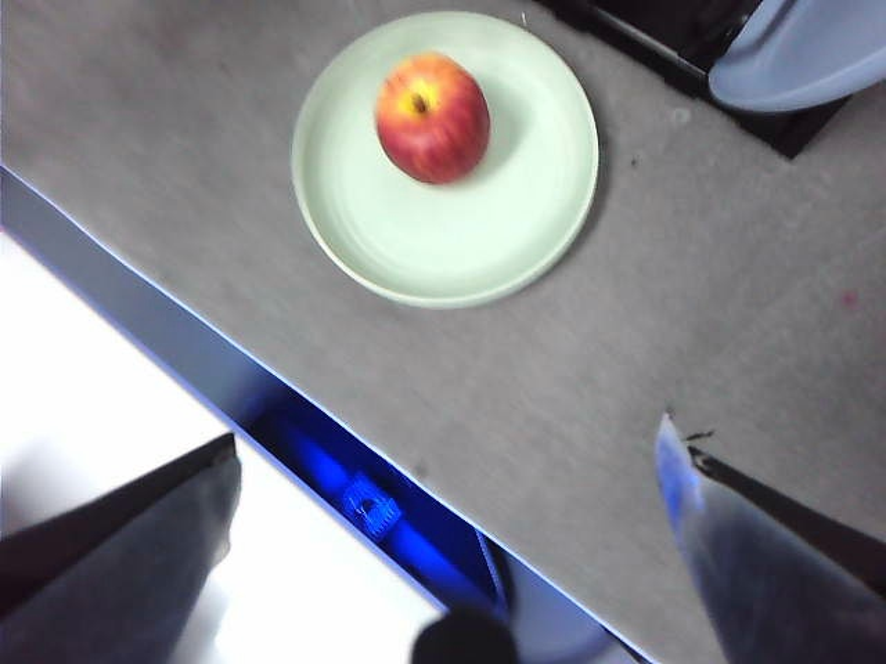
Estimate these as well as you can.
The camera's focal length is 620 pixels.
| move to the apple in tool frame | 1.2 centimeters to the left, then 5.8 centimeters up, then 27.2 centimeters forward |
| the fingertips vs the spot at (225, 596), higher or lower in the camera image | higher |
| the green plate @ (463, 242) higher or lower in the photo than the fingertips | higher |
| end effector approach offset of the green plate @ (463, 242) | 29.7 centimeters |
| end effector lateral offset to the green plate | 0.7 centimeters to the right |
